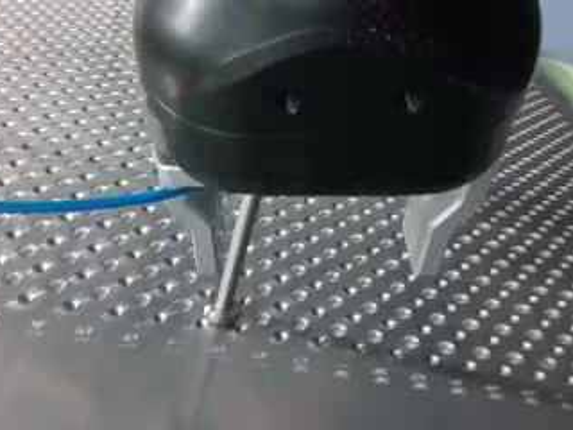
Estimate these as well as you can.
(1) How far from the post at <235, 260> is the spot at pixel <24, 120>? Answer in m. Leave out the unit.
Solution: 0.206
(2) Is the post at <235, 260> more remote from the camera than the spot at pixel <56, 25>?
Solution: no
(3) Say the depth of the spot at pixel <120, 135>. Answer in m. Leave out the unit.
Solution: 0.373
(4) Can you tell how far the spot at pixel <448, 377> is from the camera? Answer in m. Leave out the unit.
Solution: 0.273
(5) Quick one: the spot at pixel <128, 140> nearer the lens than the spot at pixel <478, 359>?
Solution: no
